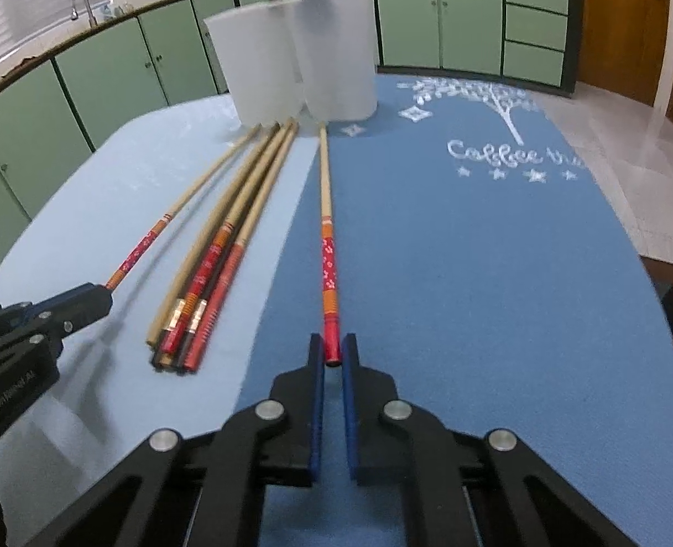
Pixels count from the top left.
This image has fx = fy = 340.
camera distance the point at (228, 151) minus the point at (430, 284):
11 cm.
camera depth of the stand at pixel (337, 57):
24 cm.
the point at (239, 93) z distance from camera:
29 cm.
true distance the point at (228, 151) to the stand at pixel (337, 57):
13 cm.
the point at (401, 442) observed depth:
7 cm.
the point at (305, 182) distance from viewpoint:
23 cm.
the point at (129, 311) camera distance:
18 cm.
true distance the point at (541, 243) to the point at (401, 442):
15 cm.
